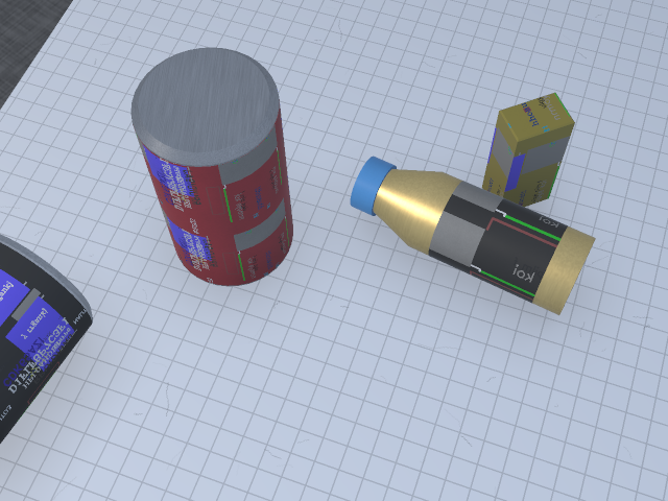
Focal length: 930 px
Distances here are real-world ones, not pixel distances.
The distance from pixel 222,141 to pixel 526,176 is 17.7 centimeters.
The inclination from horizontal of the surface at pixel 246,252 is 90°.
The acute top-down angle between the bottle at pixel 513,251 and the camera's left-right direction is 29°.
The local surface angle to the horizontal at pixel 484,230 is 24°.
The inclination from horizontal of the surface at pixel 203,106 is 0°.
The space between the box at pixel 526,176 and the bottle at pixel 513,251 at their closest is 0.5 centimeters.
